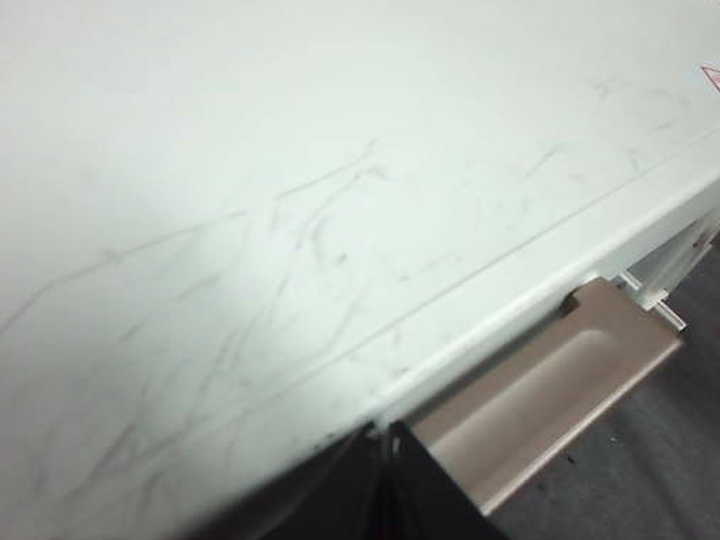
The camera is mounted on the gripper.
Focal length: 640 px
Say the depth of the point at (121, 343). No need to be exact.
about 5 inches

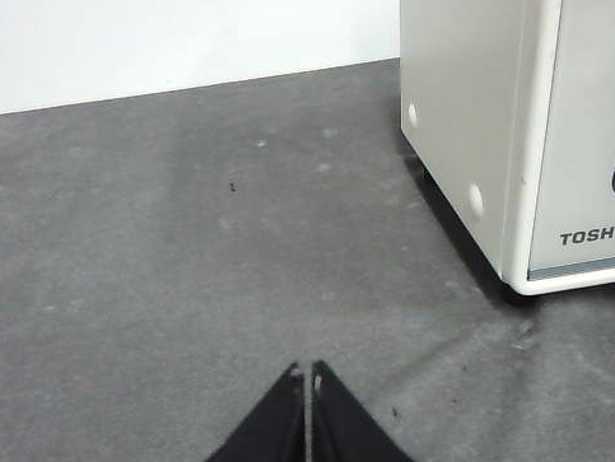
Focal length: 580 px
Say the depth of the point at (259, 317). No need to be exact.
about 13 inches

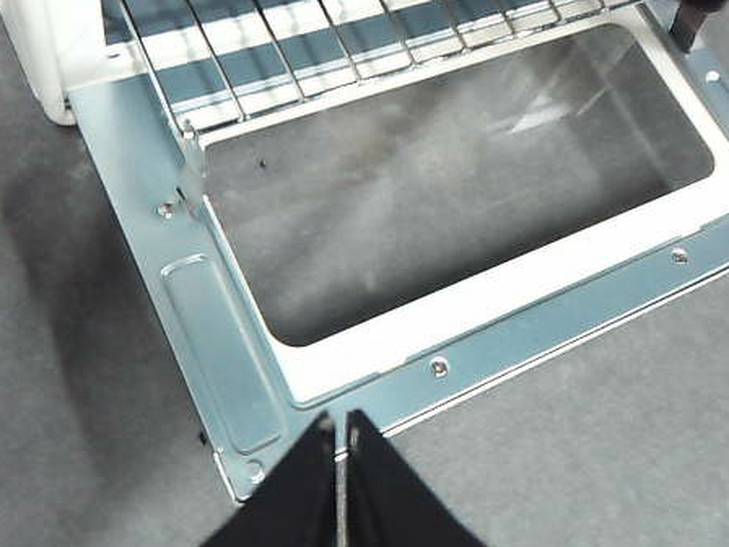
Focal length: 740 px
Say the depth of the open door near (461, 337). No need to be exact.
about 11 inches

